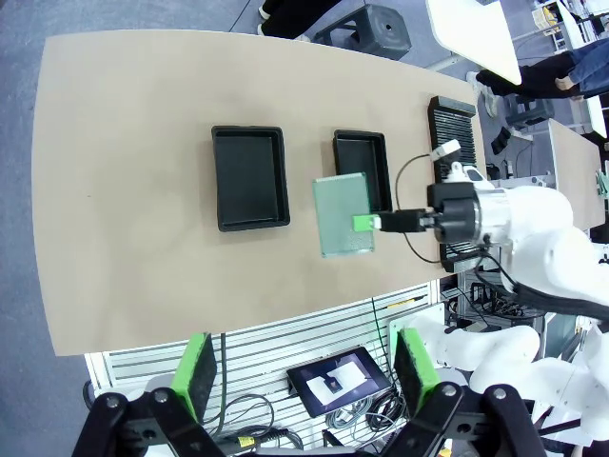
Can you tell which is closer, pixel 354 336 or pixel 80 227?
pixel 80 227

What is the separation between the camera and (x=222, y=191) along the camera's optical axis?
24.41 inches

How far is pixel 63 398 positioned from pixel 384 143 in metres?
1.616

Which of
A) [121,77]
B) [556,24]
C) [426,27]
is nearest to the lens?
[121,77]

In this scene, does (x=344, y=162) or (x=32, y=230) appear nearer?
(x=344, y=162)

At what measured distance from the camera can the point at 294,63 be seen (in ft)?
2.241

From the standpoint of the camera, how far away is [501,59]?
1.108 meters

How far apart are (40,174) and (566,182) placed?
203.8 cm

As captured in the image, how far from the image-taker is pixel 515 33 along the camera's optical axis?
117.31 inches

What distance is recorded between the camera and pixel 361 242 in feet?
1.672

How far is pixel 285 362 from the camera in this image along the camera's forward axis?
2.744 ft

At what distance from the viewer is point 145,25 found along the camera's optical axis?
1.266 m

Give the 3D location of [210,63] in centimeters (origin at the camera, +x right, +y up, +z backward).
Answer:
(-18.3, 33.2, -60.0)

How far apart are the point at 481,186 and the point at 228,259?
1.493 feet

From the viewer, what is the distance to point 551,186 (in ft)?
4.800

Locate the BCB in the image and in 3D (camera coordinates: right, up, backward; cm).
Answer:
(337, 205), at (4.9, 4.2, -51.4)

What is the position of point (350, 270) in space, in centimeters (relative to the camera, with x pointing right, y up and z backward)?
(10.2, -8.3, -75.4)

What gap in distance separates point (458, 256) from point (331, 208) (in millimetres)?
545
